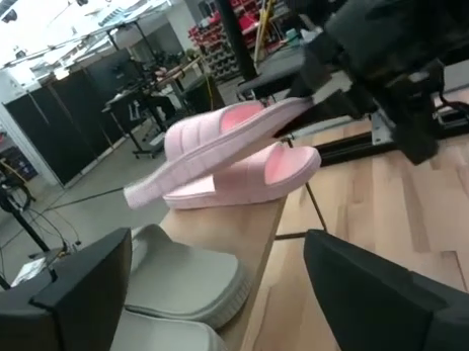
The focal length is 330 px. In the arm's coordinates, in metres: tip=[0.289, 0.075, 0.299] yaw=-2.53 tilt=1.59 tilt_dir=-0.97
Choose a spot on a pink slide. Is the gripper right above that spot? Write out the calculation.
Pink slide: at (211, 152)
Where the gripper would land: below the image
Offset right in the image ~ 0.003 m
Offset up in the image ~ 0.196 m
Image right, in the arm's axes = (cos(yaw), sin(yaw)) = (cos(-2.53), sin(-2.53)) = (-0.819, -0.574)
Image up, in the arm's axes = (-sin(yaw), cos(yaw)) = (0.574, -0.819)
Move = offset right * image right + offset up * image up = 0.003 * (-0.819, -0.574) + 0.196 * (0.574, -0.819) = (0.110, -0.162) m
Goal = tip + move = (0.289, 0.075) + (0.110, -0.162) = (0.399, -0.087) m
Length of the move = sqrt(0.110**2 + (-0.162)**2) = 0.196 m
Lined up (within 0.02 m)? 0.196 >= 0.02, so no
